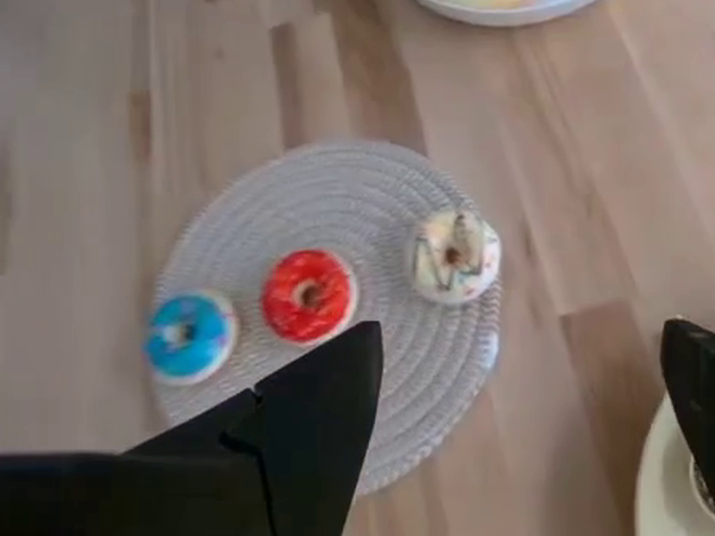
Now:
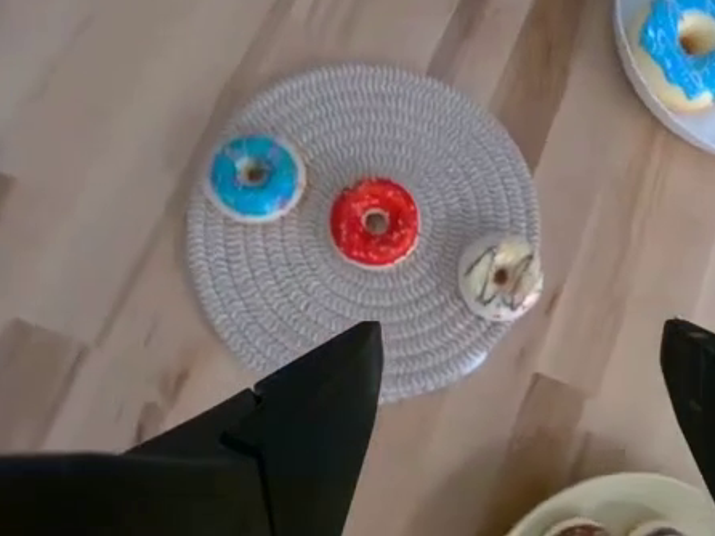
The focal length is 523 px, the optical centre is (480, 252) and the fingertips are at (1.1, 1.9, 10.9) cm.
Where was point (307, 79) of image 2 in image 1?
[191, 230]
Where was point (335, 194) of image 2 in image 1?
[261, 300]
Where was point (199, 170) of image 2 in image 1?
[148, 365]
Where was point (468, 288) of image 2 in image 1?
[424, 286]
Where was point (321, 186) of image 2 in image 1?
[253, 304]
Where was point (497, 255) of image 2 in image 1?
[431, 239]
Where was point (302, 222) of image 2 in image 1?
[256, 344]
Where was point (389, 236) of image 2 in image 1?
[323, 296]
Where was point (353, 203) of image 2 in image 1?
[274, 293]
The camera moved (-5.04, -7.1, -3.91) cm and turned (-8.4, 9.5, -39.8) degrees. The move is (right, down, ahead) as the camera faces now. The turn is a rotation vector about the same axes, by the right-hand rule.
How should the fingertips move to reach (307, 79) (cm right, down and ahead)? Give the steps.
Match in image 1: (191, 230)
Lens distortion: small
Corrected for the turn = (191, 230) rotated by (8.4, -9.5, 39.8) degrees = (181, -91)
Parallax in y = -91 - 79 = -170 px
Pixels from centre = -91 - 252 = -343 px
Depth = (focal length × move down - pixels from centre × move ahead) / parallax = (523 × (-7.1) - (-343) × (-3.91)) / (-170) = (-3713.3 - 1341.13) / (-170) = -5054.43 / (-170) = 29.7 cm
Right of the camera = (x - centre x) × depth / focal length = (307 - 480) × 29.7 / 523 = -9.8 cm
Down from the camera = (y - centre y) × depth / focal length = (79 - 252) × 29.7 / 523 = -9.8 cm
Offset = (right, down, depth) - fingertips = (-9.8, -9.8, 29.7) - (1.1, 1.9, 10.9) = (-10.9, -11.7, 18.8) cm
Would the fingertips close on that exact spot? no
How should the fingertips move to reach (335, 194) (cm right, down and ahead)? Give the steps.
Match in image 1: (261, 300)
Lens distortion: small
Corrected for the turn = (261, 300) rotated by (8.4, -9.5, 39.8) degrees = (202, 31)
Parallax in y = 31 - 194 = -163 px
Pixels from centre = 31 - 252 = -221 px
Depth = (focal length × move down - pixels from centre × move ahead) / parallax = (523 × (-7.1) - (-221) × (-3.91)) / (-163) = (-3713.3 - 864.11) / (-163) = -4577.41 / (-163) = 28.1 cm
Right of the camera = (x - centre x) × depth / focal length = (335 - 480) × 28.1 / 523 = -7.8 cm
Down from the camera = (y - centre y) × depth / focal length = (194 - 252) × 28.1 / 523 = -3.1 cm
Offset = (right, down, depth) - fingertips = (-7.8, -3.1, 28.1) - (1.1, 1.9, 10.9) = (-8.9, -5.0, 17.2) cm
Would the fingertips close on that exact spot? no
